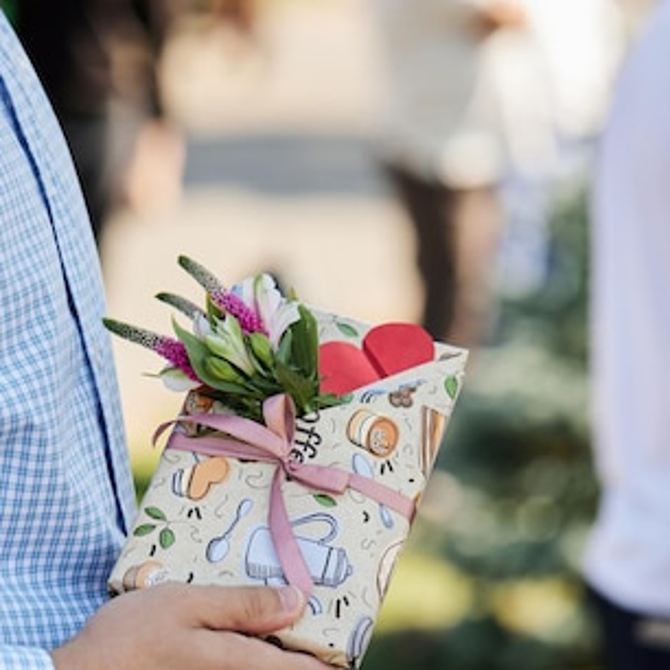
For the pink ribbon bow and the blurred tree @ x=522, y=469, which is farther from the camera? blurred tree
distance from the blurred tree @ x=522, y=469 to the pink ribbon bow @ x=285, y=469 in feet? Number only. 9.9
